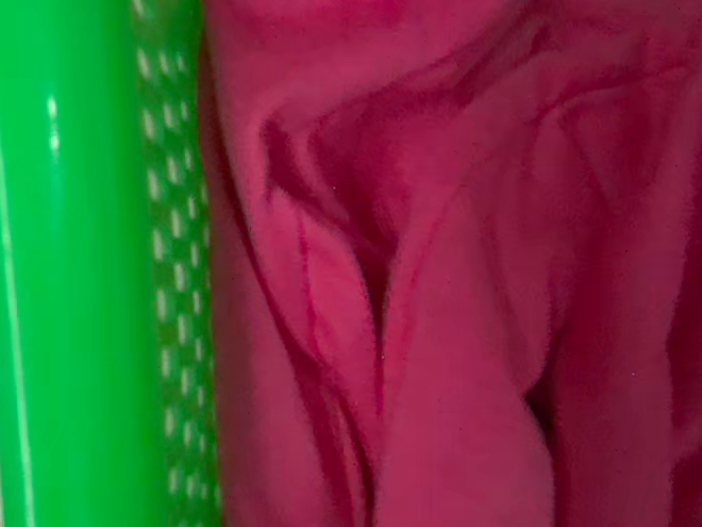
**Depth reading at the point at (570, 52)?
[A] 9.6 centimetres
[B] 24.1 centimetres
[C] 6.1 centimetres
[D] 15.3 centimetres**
[D]

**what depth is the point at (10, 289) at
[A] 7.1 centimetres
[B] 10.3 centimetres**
[A]

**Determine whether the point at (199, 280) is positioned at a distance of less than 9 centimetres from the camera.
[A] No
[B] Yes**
[A]

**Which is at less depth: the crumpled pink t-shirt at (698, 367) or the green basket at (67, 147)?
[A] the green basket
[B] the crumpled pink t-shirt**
[A]

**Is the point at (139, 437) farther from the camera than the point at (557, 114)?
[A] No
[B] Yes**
[A]

